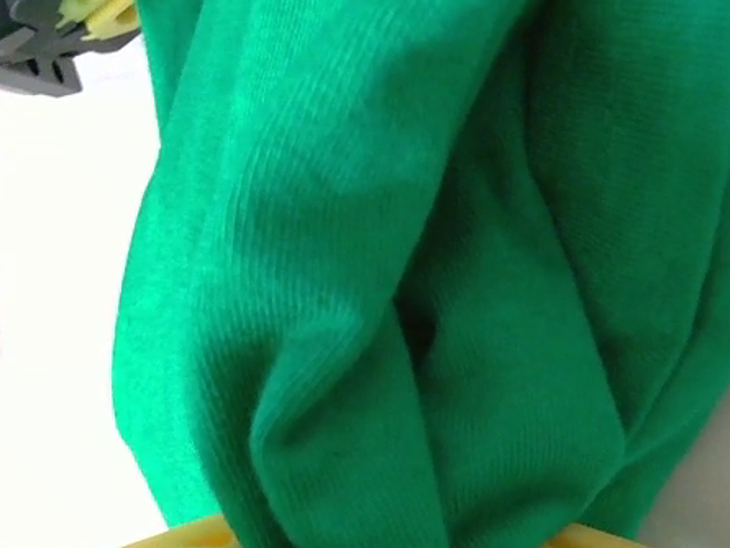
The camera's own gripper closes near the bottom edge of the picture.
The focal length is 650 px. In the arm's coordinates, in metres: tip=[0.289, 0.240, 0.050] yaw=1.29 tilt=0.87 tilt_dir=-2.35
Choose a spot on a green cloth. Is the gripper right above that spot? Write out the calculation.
Green cloth: pixel (488, 156)
Spot straight below the gripper: (533, 474)
Gap right in the picture ≈ 0.017 m (as if seen from straight overhead; perspective puts the point's pixel left of the landing spot)
Gap up in the picture ≈ 0.054 m
Picture right, in the arm's axes = (cos(yaw), sin(yaw)) = (cos(1.29), sin(1.29)) = (0.277, 0.961)
Picture up, in the arm's axes = (-sin(yaw), cos(yaw)) = (-0.961, 0.277)
Move = gap right × picture right + gap up × picture up = 0.017 × (0.277, 0.961) + 0.054 × (-0.961, 0.277) = (-0.047, 0.031) m
Target = tip + move = (0.289, 0.240) + (-0.047, 0.031) = (0.242, 0.271) m
Distance to move = √((-0.047)² + 0.031²) = 0.056 m
Lined up (within 0.02 m)? 0.056 ≥ 0.02, so no
